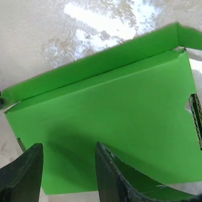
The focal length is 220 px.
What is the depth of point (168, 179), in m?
0.14
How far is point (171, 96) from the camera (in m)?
0.13
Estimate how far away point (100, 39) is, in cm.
17.3
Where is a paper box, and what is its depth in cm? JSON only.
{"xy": [121, 113], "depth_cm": 14.0}
